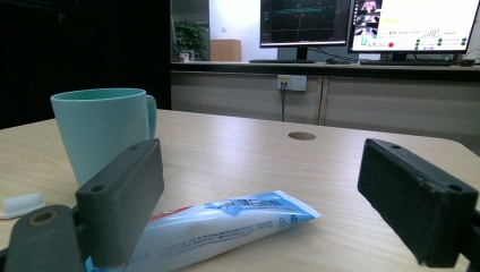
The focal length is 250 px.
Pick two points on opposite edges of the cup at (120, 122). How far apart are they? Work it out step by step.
Physical span: about 10.1 cm
Endpoints: (64, 141), (155, 111)
Span in pixels = sqrt((155 - 64)^2 + (141 - 111)^2) = 96 px
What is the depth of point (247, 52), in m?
2.756
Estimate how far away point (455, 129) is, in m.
1.221
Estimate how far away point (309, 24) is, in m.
1.640
